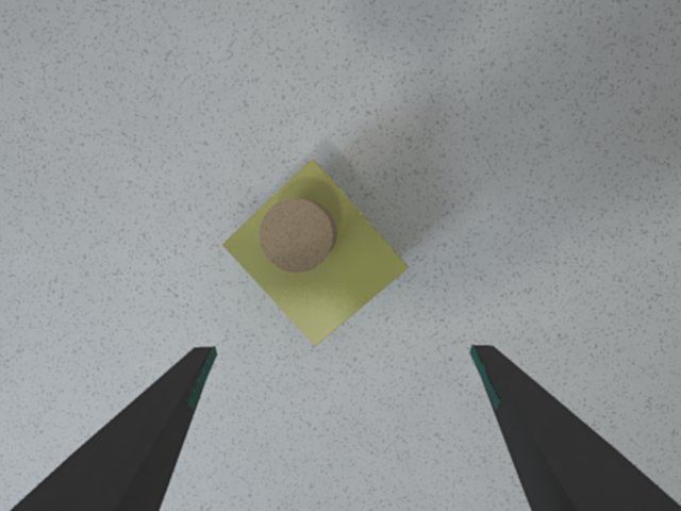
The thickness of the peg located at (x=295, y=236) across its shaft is 3.2 centimetres.
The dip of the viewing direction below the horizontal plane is 81°.
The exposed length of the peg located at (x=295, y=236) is 2.4 centimetres.
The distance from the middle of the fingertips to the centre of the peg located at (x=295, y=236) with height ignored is 4.5 centimetres.
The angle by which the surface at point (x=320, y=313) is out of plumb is 90°.
